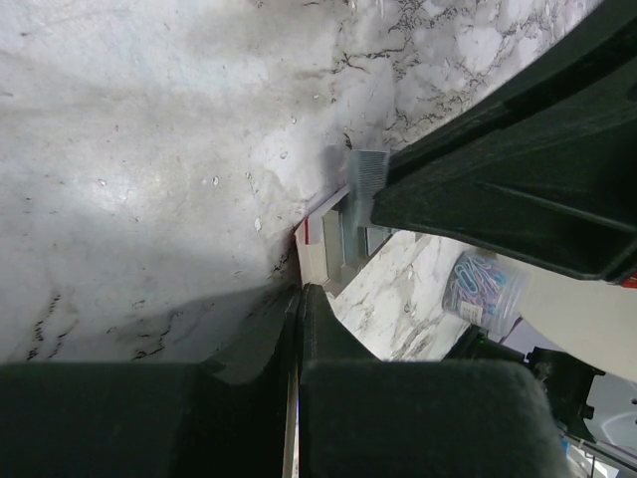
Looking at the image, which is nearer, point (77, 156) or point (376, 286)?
point (77, 156)

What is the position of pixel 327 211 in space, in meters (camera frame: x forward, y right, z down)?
(0.153, 0.002, -0.013)

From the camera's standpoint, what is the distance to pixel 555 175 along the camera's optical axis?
11.7 centimetres

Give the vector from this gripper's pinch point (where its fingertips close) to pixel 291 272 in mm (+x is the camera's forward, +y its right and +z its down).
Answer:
(1, -5, -8)

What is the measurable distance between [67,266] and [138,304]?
2.2cm

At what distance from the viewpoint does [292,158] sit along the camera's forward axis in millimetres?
130

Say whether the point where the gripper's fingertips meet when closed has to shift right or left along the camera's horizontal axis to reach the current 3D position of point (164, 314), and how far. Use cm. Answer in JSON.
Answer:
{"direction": "left", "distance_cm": 3.7}

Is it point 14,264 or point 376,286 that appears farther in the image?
point 376,286

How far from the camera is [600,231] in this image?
12.6cm

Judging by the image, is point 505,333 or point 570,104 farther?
point 505,333

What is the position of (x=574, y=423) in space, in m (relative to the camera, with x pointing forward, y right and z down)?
(0.384, 0.251, 0.178)

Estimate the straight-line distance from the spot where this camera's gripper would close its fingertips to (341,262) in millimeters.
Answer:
26

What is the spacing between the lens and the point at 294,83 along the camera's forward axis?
0.393ft

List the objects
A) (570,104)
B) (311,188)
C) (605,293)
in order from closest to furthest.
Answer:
(570,104)
(311,188)
(605,293)

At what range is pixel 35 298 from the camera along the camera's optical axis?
0.080 m

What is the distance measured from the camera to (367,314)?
22.1cm

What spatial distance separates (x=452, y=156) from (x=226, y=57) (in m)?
0.071

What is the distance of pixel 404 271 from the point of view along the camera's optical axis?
0.805 ft

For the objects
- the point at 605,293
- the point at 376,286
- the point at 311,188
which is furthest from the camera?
the point at 605,293

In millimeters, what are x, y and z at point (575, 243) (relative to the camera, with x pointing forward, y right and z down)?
(133, 87, 0)

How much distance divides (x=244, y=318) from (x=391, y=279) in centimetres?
11.8

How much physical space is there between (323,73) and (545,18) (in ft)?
0.993

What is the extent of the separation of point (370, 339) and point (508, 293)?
0.162m

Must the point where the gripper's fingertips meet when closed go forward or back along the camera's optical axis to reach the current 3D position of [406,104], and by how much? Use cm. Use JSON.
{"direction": "forward", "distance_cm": 3.1}

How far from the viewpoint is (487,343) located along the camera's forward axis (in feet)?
1.573

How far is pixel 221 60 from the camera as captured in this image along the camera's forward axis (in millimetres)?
98

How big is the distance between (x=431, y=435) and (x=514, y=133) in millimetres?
103
